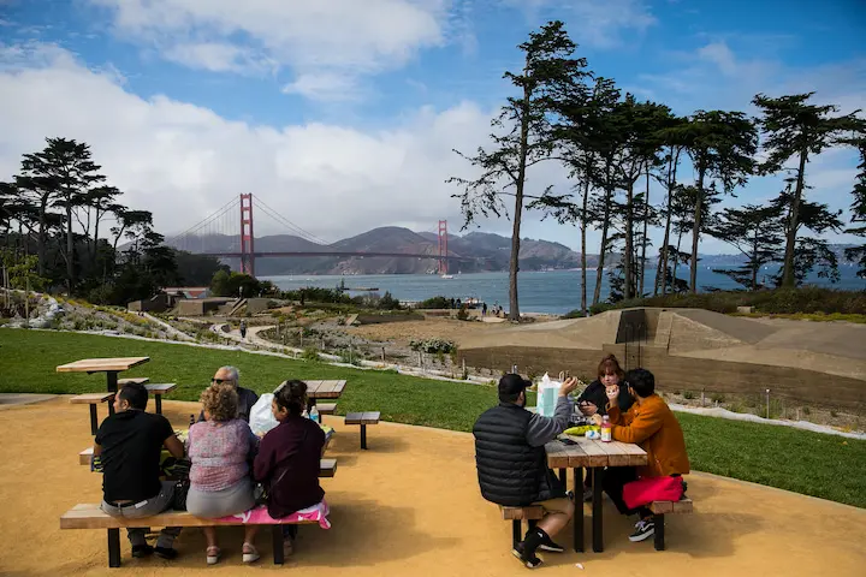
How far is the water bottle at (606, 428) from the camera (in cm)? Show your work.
Edge pixels: (605, 415), (606, 442)
Real size ≈ 17.9 cm
Size in the image = √((606 − 605)² + (442 − 415)²) = 27 px
Focal length ≈ 640 px
Distance from the camera = focal length × real size ÷ size in the image = 640 × 17.9 ÷ 27 = 424.3 cm
